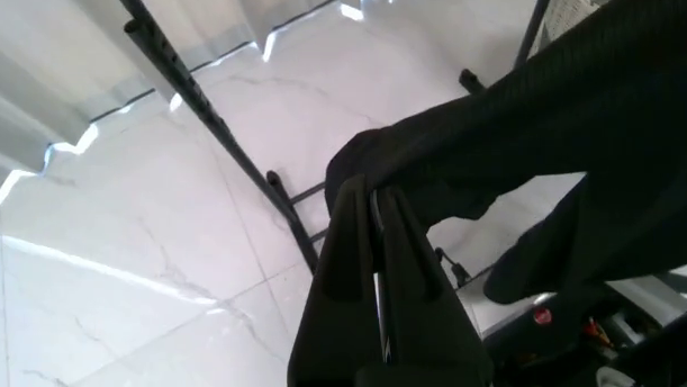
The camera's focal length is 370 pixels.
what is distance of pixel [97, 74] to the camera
It's roughly 1.173 m from the lens.
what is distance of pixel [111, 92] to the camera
It's roughly 1.254 m from the lens.
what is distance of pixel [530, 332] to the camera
It's roughly 0.691 m from the lens.
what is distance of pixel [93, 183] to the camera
It's roughly 1.251 m from the lens.
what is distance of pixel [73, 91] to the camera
It's roughly 1.185 m from the lens.
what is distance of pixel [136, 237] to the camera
It's roughly 1.152 m from the lens.
